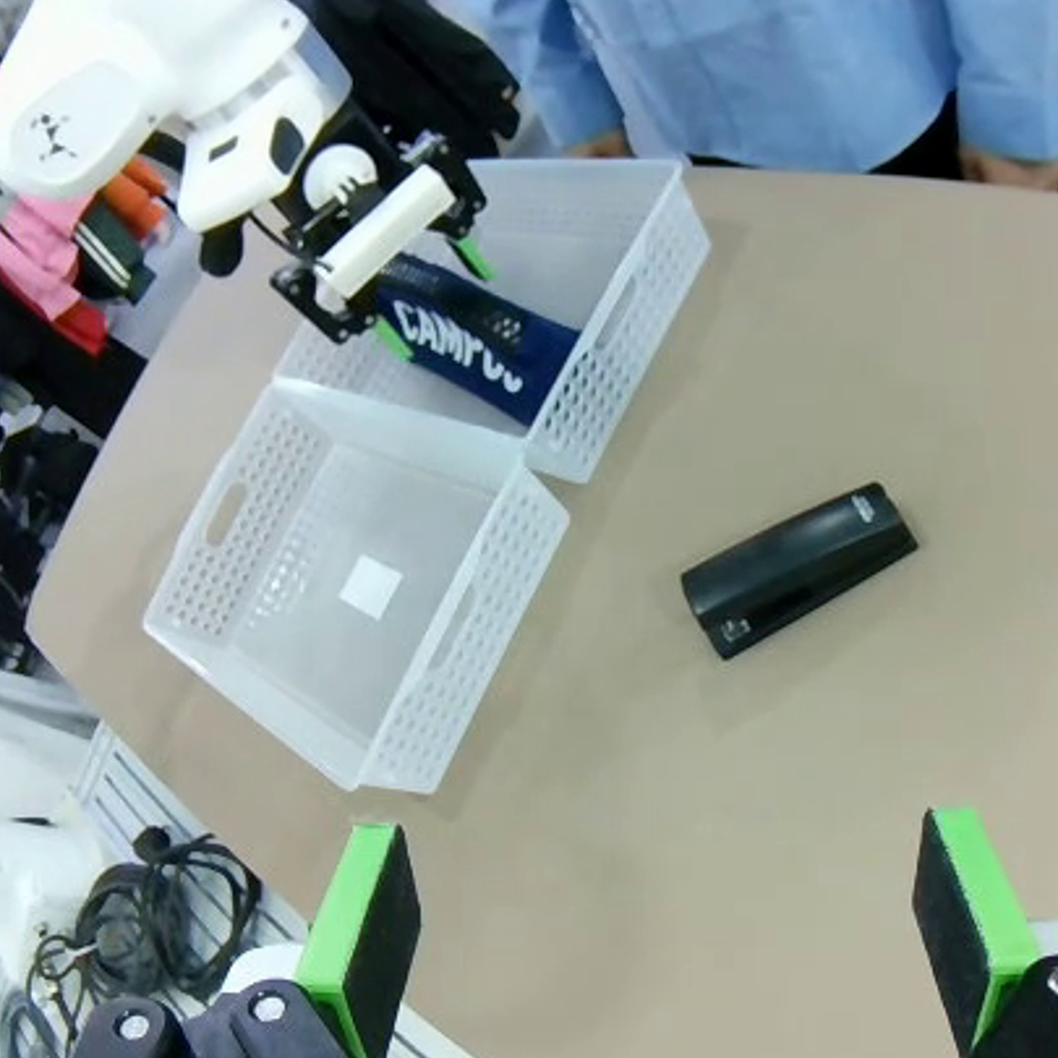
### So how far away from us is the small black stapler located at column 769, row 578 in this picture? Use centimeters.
45.7 cm

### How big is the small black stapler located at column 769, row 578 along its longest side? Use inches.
4.4 in

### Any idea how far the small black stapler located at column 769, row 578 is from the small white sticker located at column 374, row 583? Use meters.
0.314 m

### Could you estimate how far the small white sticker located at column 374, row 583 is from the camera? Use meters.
0.646 m

